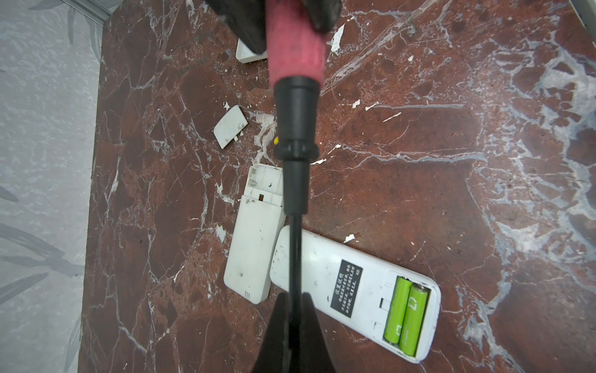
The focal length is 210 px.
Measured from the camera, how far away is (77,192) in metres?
0.454

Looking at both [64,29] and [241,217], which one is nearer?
[241,217]

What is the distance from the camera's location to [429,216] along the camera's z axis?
0.529 ft

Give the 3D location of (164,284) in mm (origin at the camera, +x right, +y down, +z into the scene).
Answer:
(-186, 129, 294)

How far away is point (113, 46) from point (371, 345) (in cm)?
73.2

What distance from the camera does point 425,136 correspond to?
170 mm

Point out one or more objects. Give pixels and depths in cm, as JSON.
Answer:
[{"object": "white remote", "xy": [322, 264], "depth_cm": 17.7}, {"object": "screwdriver", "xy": [297, 106], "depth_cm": 6.8}]

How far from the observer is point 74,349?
398mm

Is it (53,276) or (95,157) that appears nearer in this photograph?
(53,276)

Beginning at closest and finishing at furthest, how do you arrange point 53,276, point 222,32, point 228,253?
point 228,253
point 222,32
point 53,276

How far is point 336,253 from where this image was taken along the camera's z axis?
173mm

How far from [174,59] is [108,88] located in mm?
242

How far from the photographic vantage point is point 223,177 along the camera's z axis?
0.885 feet

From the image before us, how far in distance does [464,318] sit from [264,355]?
6.04 inches

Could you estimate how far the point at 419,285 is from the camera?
0.148m

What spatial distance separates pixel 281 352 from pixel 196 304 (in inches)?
9.63

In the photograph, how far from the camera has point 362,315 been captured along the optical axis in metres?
0.158

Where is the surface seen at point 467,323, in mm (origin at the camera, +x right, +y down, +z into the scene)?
(117, 88, 144)
